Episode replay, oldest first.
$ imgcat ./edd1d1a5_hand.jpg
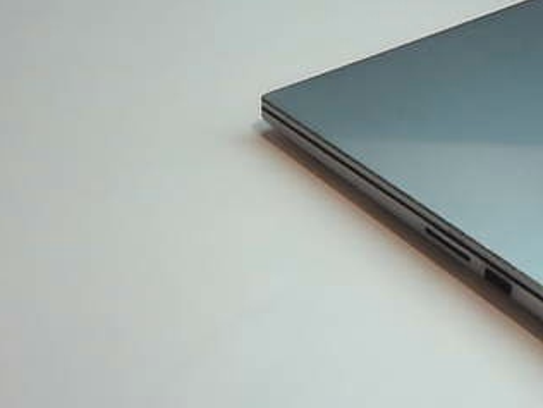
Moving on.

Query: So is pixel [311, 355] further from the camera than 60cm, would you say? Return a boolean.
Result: false
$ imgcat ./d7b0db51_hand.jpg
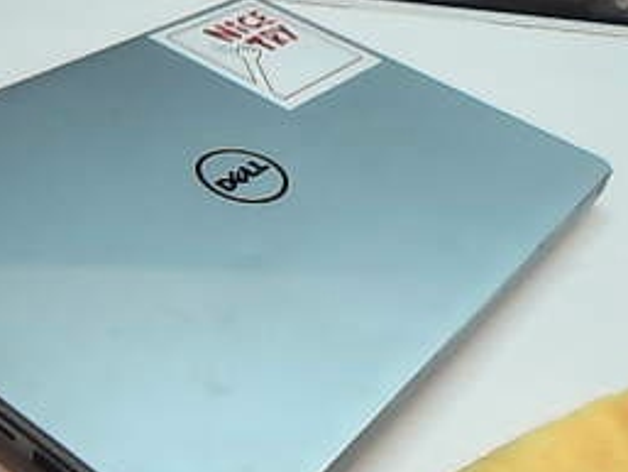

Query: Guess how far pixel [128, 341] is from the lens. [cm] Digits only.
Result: 37.1
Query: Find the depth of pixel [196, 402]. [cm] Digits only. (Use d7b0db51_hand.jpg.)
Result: 35.6
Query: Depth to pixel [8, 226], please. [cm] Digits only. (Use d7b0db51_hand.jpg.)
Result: 40.3
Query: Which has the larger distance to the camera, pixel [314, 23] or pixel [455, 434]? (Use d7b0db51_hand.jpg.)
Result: pixel [314, 23]
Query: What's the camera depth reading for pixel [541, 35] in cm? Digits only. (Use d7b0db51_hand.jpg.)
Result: 72.4
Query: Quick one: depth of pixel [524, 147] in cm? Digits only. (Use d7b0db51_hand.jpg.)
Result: 54.2
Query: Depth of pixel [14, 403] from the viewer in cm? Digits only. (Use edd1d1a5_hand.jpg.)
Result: 27.5
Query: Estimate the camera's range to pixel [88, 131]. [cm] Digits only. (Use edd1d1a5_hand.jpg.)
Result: 40.8
